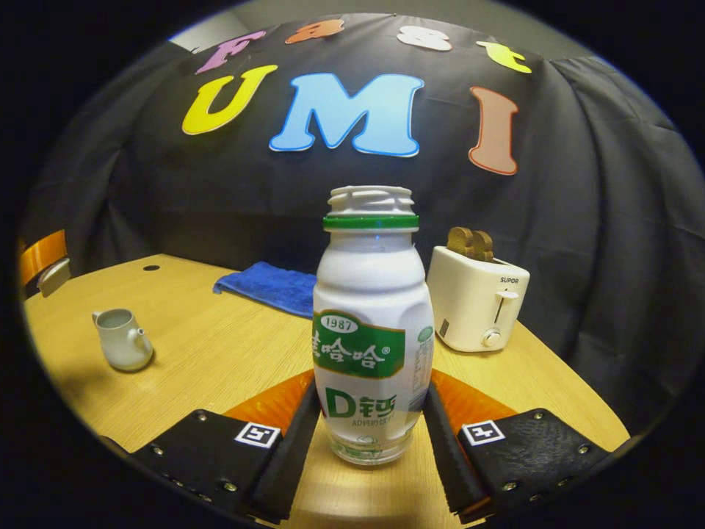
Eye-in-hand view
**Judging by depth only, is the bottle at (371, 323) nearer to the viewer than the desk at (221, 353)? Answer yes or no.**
Yes.

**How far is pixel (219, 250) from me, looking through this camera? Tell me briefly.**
In this image, the depth of pixel (219, 250) is roughly 58.5 centimeters.

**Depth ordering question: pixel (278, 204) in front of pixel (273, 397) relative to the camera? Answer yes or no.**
No.

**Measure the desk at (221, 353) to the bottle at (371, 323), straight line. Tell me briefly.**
Taking depth into account, the desk at (221, 353) and the bottle at (371, 323) are 28.1 centimeters apart.

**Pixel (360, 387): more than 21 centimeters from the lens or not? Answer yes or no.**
No.

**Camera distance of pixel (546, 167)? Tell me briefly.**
The range from the camera to pixel (546, 167) is 42.7 centimeters.

